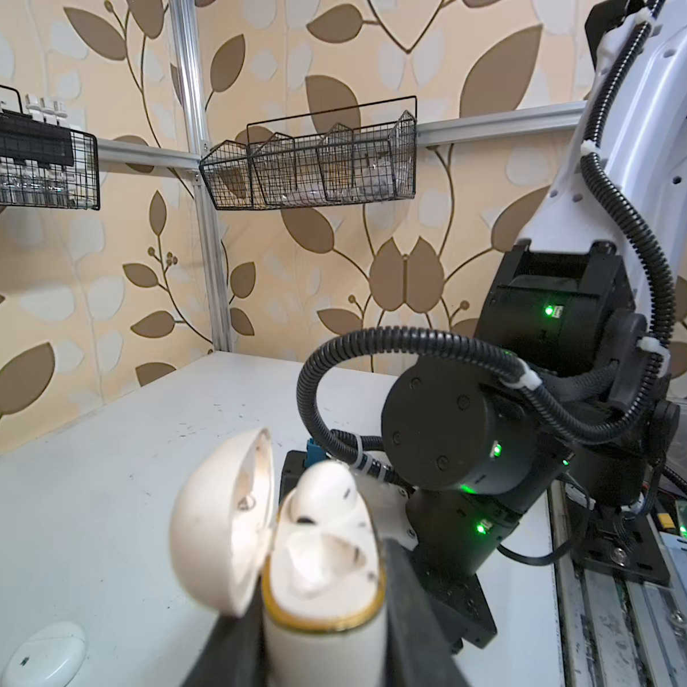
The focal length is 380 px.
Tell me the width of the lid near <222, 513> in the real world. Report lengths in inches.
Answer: Close to 0.8 in.
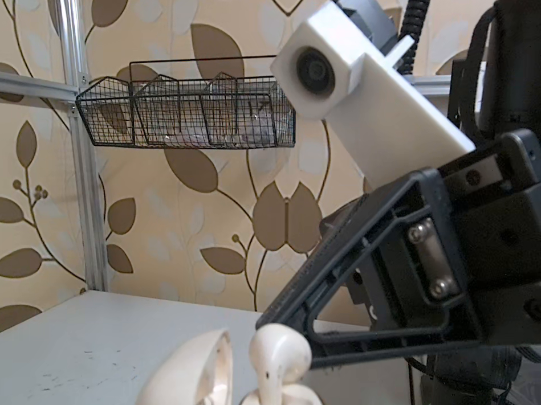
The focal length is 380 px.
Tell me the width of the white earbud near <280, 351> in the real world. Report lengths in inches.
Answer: Close to 0.6 in.
